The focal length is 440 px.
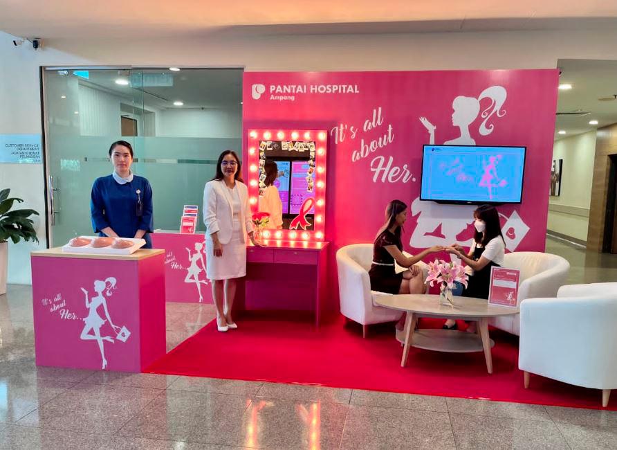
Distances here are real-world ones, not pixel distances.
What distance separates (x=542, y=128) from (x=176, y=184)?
403 centimetres

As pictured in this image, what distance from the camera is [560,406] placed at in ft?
8.70

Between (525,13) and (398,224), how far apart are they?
7.51 ft

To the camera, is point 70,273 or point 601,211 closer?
point 70,273

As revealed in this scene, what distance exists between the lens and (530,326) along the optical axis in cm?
280

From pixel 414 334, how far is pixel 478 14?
297cm

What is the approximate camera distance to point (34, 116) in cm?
538

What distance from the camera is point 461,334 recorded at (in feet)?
11.6

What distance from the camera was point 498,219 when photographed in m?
3.71

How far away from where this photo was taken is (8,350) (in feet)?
11.3

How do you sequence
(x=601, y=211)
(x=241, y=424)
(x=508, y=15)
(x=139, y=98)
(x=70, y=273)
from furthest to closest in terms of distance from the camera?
(x=601, y=211), (x=139, y=98), (x=508, y=15), (x=70, y=273), (x=241, y=424)

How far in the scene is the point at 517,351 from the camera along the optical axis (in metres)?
3.63

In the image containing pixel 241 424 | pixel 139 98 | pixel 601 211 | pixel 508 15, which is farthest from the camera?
pixel 601 211

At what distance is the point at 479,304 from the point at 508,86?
7.34 ft

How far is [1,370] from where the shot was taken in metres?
3.08

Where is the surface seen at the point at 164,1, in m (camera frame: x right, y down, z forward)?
(-1.31, -2.03, 3.96)

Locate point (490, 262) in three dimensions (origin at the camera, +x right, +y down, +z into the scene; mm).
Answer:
(1550, 315, 3705)

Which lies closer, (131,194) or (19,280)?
(131,194)

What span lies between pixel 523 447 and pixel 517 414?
1.15 feet

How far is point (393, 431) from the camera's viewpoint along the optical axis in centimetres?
236

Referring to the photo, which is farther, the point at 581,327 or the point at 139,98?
the point at 139,98

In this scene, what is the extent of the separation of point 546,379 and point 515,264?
1.35m

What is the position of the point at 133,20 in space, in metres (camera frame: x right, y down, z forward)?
(-1.79, -2.09, 4.45)
